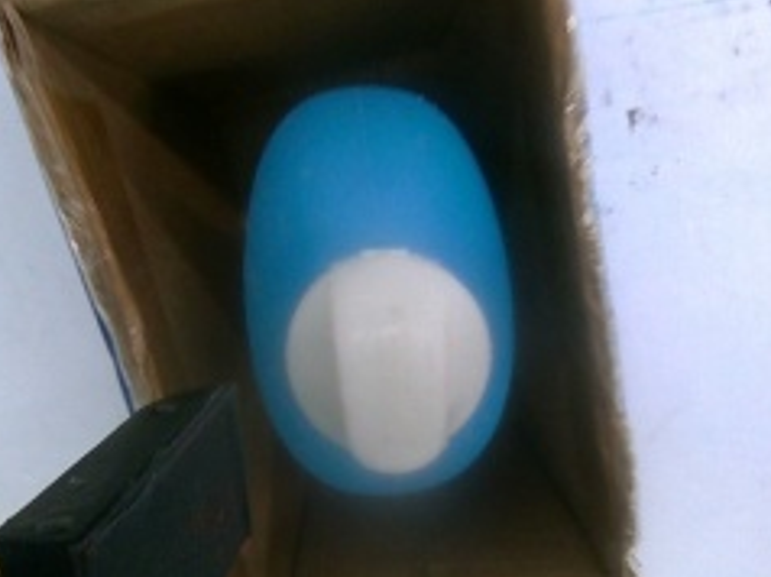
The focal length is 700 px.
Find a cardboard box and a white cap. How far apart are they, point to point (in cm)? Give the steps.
Cardboard box: pixel (195, 40), depth ≈ 16.8 cm
White cap: pixel (387, 345), depth ≈ 11.0 cm
Gap across the image ≈ 9.2 cm
Depth gap = 16.8 − 11.0 = 5.8 cm
Distance = √(gap across the image² + depth gap²) = √(9.2² + 5.8²) = 10.9 cm
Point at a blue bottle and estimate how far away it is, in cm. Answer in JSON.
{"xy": [377, 267], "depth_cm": 11.5}
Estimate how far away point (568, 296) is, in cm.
16.2
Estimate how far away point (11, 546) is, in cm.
6.2
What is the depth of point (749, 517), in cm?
35.8
